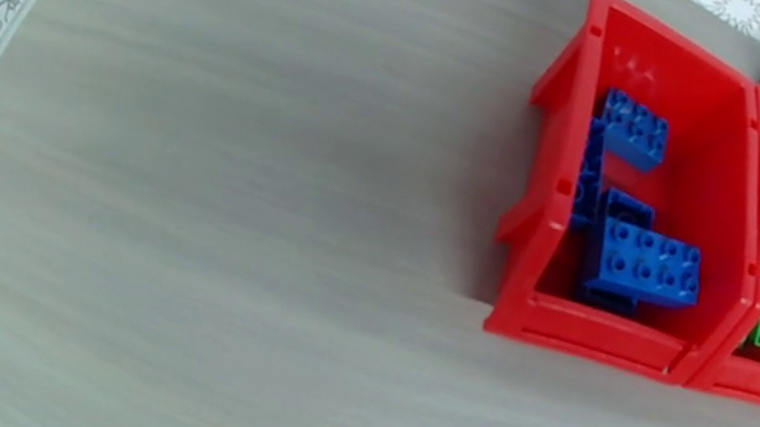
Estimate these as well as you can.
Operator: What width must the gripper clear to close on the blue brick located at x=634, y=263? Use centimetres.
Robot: Approximately 3.4 cm.
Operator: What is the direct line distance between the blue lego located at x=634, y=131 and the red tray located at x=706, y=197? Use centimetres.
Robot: Around 5.8 cm.
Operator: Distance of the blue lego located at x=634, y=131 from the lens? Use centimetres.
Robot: Its depth is about 29.1 cm.
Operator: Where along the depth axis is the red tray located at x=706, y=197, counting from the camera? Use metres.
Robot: Maybe 0.273 m.
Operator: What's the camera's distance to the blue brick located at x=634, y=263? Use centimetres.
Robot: Approximately 24.5 cm.
